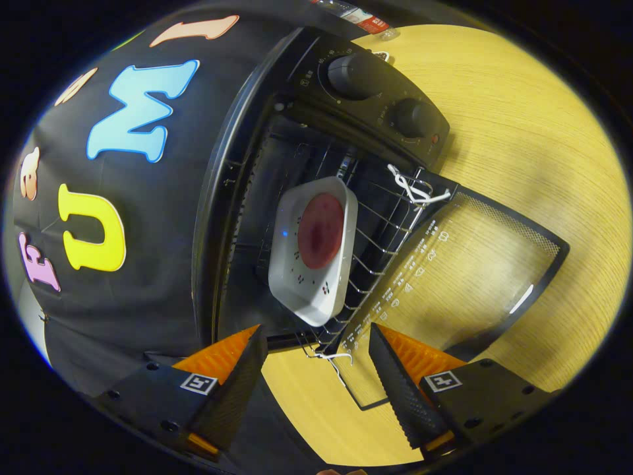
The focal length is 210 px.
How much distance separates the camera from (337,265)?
18.8 centimetres

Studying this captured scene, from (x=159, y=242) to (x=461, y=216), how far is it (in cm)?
66.2

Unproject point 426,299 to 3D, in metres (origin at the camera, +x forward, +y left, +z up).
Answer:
(0.179, -0.107, -0.069)

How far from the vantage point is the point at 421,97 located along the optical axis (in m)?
0.114

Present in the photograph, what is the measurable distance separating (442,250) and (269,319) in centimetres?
22.5

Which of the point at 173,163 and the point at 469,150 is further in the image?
the point at 173,163

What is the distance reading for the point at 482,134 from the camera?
0.452 ft

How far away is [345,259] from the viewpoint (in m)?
0.185

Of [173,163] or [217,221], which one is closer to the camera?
[217,221]

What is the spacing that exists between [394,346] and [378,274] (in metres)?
0.090

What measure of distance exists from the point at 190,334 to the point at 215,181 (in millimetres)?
820

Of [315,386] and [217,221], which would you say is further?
[315,386]

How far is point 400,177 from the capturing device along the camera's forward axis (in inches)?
5.91

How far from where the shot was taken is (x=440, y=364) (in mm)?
72

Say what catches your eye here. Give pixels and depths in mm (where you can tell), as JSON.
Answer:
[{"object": "black toaster oven", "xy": [262, 132], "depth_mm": 101}, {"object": "wire rack", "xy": [381, 224]}, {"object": "food", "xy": [320, 231], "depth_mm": 222}, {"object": "white square dish", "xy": [315, 303], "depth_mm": 207}, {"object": "wooden worktop", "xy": [526, 132]}]

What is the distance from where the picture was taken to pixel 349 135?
0.121 meters

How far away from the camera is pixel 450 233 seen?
17.0cm

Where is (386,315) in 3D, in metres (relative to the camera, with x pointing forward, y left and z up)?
(0.214, -0.078, -0.100)
